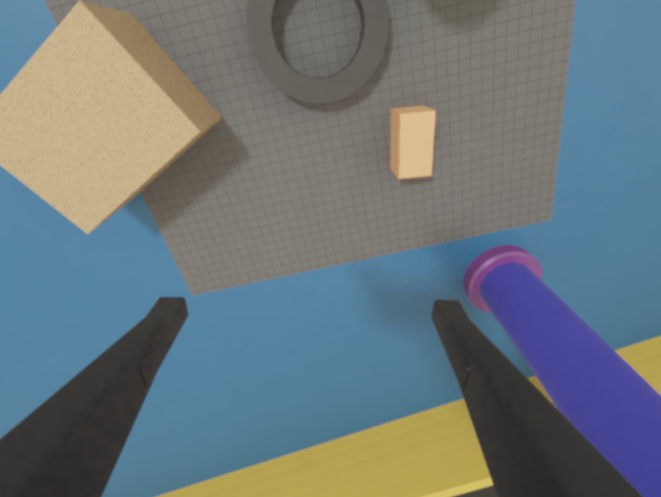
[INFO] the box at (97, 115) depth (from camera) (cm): 25
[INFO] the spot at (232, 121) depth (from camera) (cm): 33
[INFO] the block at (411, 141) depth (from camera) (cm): 31
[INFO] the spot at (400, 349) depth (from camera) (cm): 49
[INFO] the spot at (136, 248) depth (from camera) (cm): 39
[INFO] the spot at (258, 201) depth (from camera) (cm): 37
